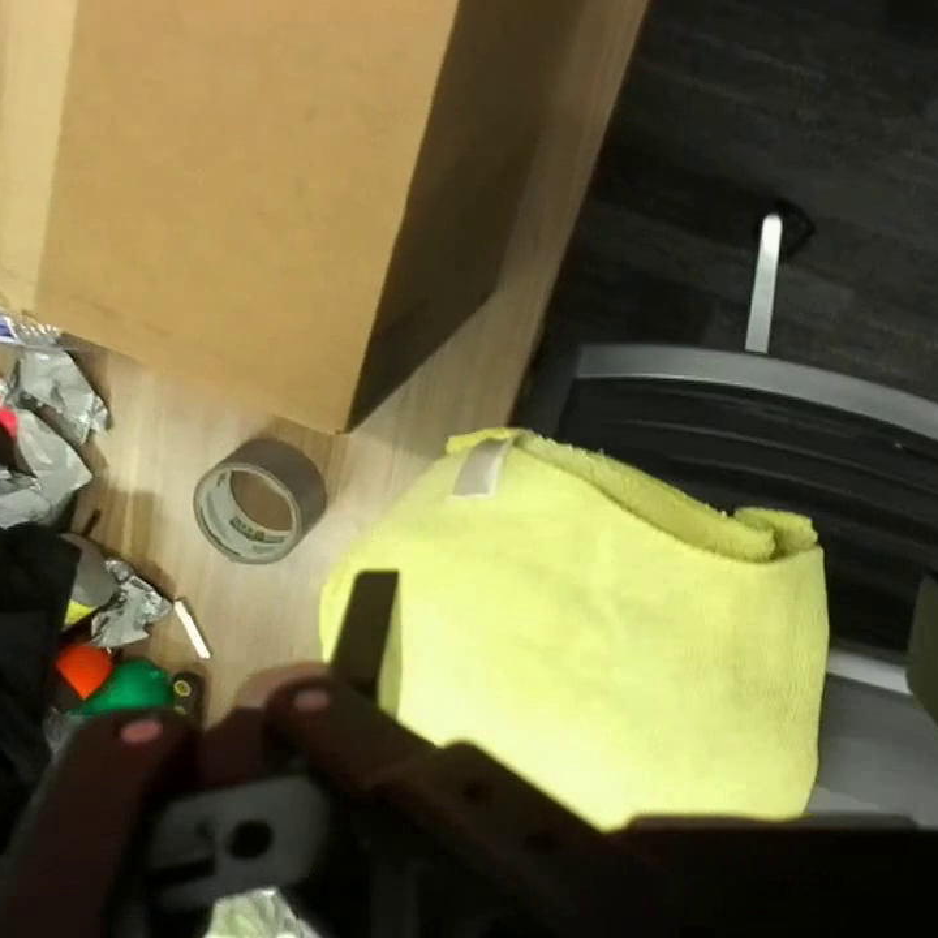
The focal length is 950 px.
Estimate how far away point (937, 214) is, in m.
1.216
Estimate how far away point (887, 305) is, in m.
1.277
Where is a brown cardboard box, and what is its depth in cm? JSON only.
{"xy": [211, 177], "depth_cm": 38.5}
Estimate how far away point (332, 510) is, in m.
0.758
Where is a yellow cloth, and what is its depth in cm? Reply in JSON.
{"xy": [611, 636], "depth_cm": 30.2}
